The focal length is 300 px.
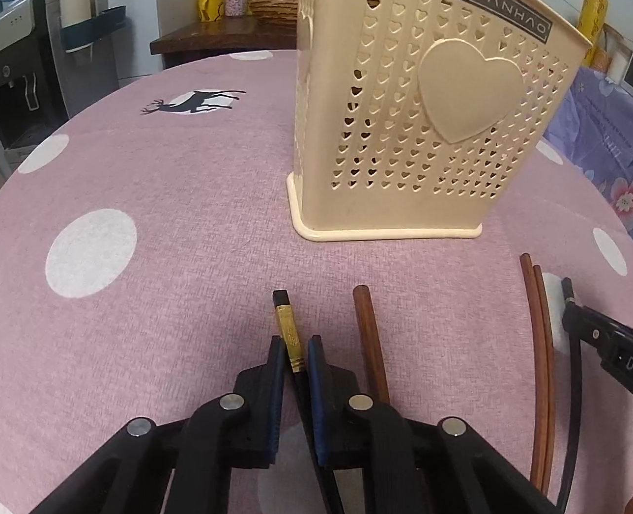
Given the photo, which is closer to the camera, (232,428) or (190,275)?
(232,428)

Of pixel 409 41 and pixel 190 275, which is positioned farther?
pixel 190 275

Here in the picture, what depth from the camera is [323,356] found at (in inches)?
4.11

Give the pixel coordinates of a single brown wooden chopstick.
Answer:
(369, 342)

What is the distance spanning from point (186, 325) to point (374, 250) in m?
0.109

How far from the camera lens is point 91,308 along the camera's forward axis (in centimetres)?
12.4

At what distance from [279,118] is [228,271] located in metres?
0.172

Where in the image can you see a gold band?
(288, 332)

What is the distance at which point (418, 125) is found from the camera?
0.380 feet

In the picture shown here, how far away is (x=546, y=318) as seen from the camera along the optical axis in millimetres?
150

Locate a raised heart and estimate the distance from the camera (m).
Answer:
(468,91), 0.100 m

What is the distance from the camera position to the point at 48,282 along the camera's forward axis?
5.00 inches

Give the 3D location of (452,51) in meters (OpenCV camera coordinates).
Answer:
(0.052, -0.077, 0.085)

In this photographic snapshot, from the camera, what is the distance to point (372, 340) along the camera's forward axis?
0.133m

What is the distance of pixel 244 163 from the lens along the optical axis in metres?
0.207

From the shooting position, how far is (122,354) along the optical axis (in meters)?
0.113

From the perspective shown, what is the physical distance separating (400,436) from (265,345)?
0.078 m

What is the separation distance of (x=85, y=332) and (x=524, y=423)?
0.765 ft

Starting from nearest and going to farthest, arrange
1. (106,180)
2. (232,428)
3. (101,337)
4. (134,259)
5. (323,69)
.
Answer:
1. (232,428)
2. (323,69)
3. (101,337)
4. (134,259)
5. (106,180)

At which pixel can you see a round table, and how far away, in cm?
[158,175], 19.1 cm

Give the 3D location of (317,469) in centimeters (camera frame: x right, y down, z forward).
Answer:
(0.2, 8.3, 9.7)
